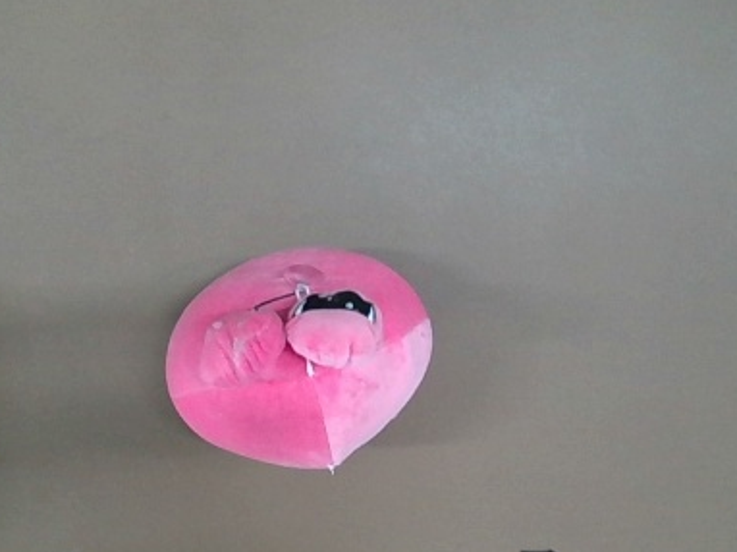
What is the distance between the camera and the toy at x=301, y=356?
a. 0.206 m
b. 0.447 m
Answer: b.
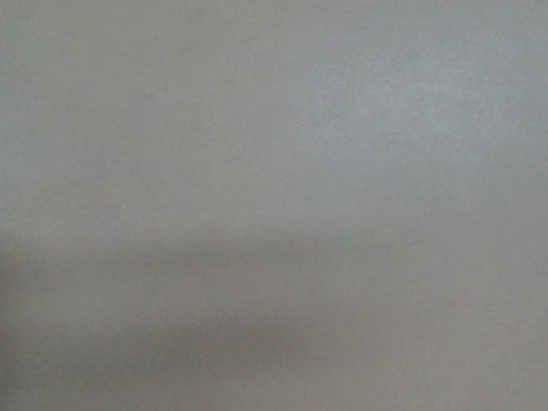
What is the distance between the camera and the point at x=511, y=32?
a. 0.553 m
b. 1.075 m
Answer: a.
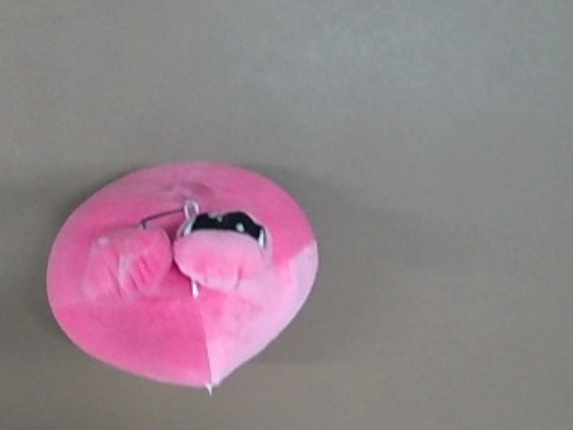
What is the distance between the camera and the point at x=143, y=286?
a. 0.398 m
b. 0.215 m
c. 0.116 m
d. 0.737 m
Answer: a.
